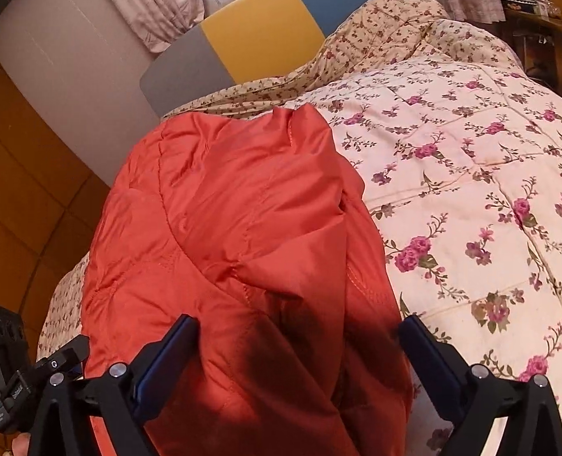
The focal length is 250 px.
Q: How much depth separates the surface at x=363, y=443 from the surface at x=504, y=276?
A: 3.4 cm
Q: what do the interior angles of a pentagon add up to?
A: 540 degrees
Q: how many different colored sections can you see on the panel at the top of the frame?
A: Three colored sections are visible: grey, yellow and blue.
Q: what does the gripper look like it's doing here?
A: handling or folding a red garment
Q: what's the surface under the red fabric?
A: a bed with a floral cover
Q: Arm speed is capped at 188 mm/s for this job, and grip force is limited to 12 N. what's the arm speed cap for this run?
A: The arm speed cap is 188 mm/s.
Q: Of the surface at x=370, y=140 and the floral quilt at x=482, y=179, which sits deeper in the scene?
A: The surface at x=370, y=140
